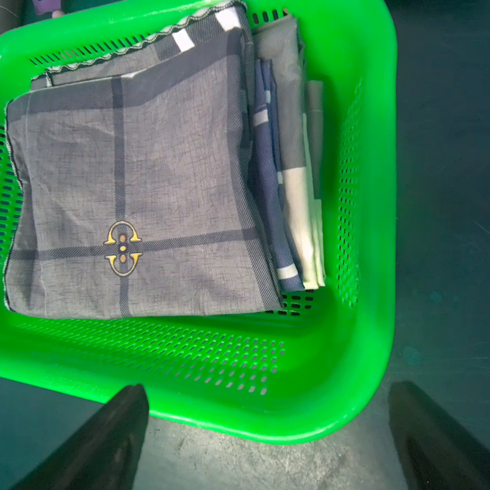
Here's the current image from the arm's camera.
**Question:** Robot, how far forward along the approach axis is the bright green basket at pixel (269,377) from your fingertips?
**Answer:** 2.6 in from the fingertips.

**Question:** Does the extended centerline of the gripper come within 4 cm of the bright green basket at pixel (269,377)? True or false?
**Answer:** false

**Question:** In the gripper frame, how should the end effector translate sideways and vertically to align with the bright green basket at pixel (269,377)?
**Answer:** Move 0.2 in right and 2.4 in down.

